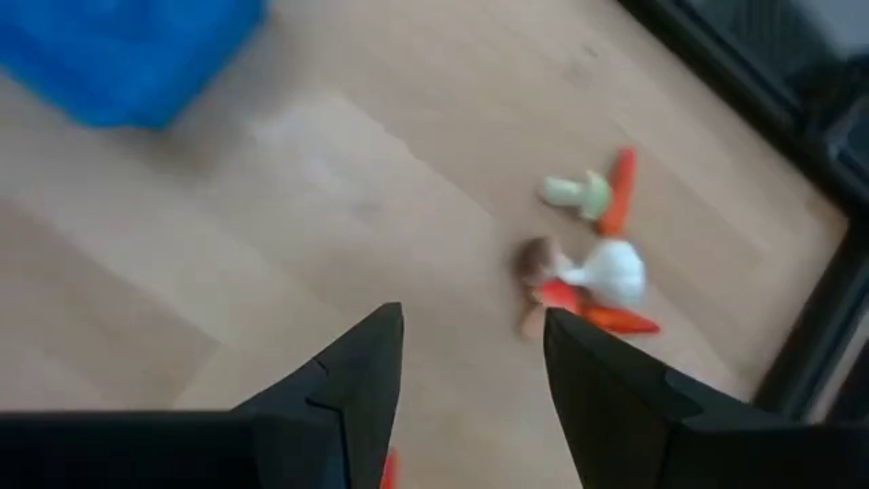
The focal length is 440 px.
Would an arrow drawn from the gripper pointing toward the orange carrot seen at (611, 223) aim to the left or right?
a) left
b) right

b

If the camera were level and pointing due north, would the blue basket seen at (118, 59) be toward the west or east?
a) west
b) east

a

